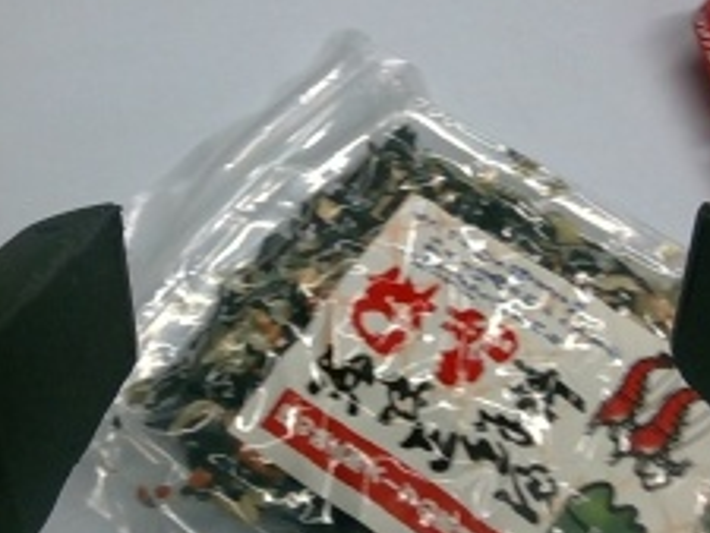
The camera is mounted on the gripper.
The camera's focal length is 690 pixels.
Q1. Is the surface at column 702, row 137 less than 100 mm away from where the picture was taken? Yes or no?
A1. no

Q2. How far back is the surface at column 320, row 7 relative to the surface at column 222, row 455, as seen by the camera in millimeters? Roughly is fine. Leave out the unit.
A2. 108

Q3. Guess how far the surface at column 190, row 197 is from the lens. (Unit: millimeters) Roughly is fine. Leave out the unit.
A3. 229

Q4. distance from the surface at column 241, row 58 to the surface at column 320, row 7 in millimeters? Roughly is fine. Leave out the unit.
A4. 44

